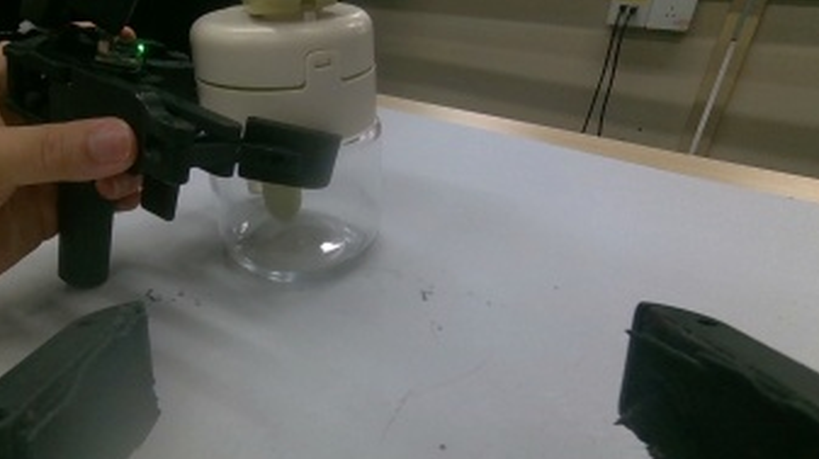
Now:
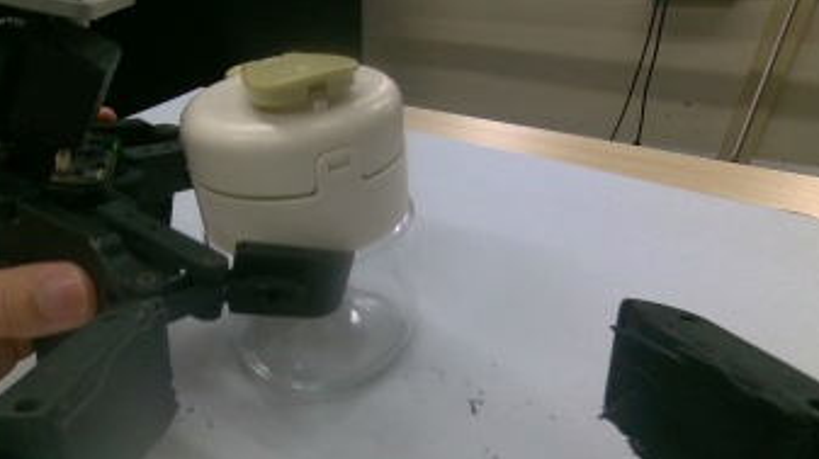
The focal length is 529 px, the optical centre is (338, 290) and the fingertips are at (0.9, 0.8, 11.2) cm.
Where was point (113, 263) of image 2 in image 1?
[155, 111]
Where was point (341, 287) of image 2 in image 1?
[330, 164]
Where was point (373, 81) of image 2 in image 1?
[349, 9]
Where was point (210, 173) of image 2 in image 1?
[215, 68]
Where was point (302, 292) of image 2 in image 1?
[299, 159]
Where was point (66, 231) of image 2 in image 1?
[115, 88]
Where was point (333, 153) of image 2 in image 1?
[319, 53]
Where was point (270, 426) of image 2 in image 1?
[251, 304]
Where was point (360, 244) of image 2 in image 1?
[343, 133]
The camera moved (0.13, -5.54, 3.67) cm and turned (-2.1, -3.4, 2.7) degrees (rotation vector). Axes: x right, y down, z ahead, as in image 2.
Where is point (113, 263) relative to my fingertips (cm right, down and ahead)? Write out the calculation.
In image 1: (155, 111)
Lens distortion: small
Corrected for the turn = (155, 111) rotated by (2.1, 3.4, -2.7) degrees = (179, 101)
Shift in y = 101 - 263 = -162 px
Pixels from centre = 101 - 290 = -189 px
Depth = (focal length * move down - pixels from centre * move ahead) / shift = (529 * (-5.54) - (-189) * 3.67) / (-162) = (-2930.66 - (-693.63)) / (-162) = -2237.03 / (-162) = 13.8 cm
Right of the camera = (x - centre x) * depth / focal length = (113 - 338) * 13.8 / 529 = -5.9 cm
Down from the camera = (y - centre y) * depth / focal length = (263 - 290) * 13.8 / 529 = -0.7 cm
Offset = (right, down, depth) - fingertips = (-5.9, -0.7, 13.8) - (0.9, 0.8, 11.2) = (-6.8, -1.5, 2.6) cm
Is that point where the fingertips would close? no
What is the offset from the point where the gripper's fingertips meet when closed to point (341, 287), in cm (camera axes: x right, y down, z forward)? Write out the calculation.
In image 1: (330, 164)
Lens distortion: small
Corrected for the turn = (330, 164) rotated by (2.1, 3.4, -2.7) degrees = (355, 143)
Shift in y = 143 - 287 = -144 px
Pixels from centre = 143 - 290 = -147 px
Depth = (focal length * move down - pixels from centre * move ahead) / shift = (529 * (-5.54) - (-147) * 3.67) / (-144) = (-2930.66 - (-539.49)) / (-144) = -2391.17 / (-144) = 16.6 cm
Right of the camera = (x - centre x) * depth / focal length = (341 - 338) * 16.6 / 529 = 0.1 cm
Down from the camera = (y - centre y) * depth / focal length = (287 - 290) * 16.6 / 529 = -0.1 cm
Offset = (right, down, depth) - fingertips = (0.1, -0.1, 16.6) - (0.9, 0.8, 11.2) = (-0.8, -0.9, 5.4) cm
Is that point where the fingertips would close? no
